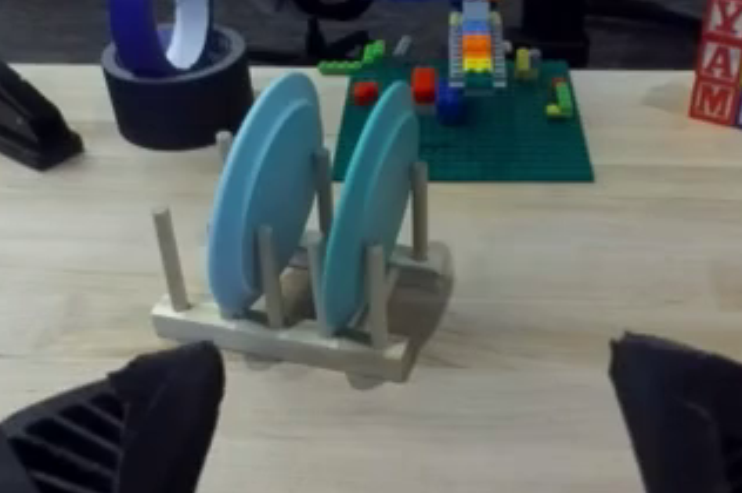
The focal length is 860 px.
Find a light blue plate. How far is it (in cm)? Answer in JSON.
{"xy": [268, 193], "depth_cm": 37.1}
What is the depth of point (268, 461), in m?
0.36
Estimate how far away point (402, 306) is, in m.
0.43
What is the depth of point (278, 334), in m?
0.40
